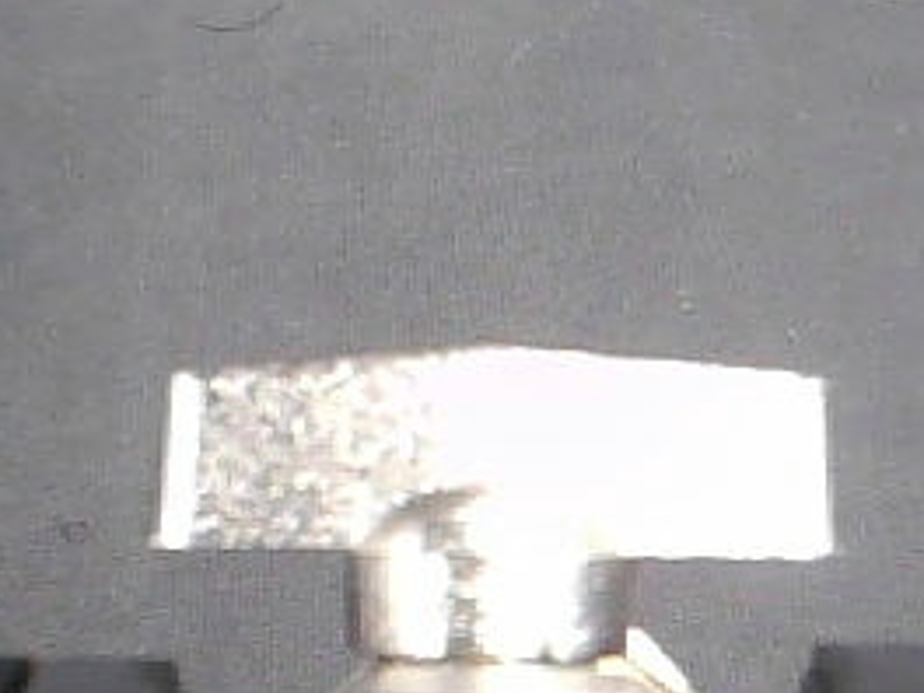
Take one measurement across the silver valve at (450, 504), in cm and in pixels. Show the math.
Actual size ≈ 20.4 cm
Edges: (162, 504), (827, 504)
Apparent size = 827 - 162 = 665 px
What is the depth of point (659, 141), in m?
0.64
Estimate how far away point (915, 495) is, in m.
0.52
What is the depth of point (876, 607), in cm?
49.3
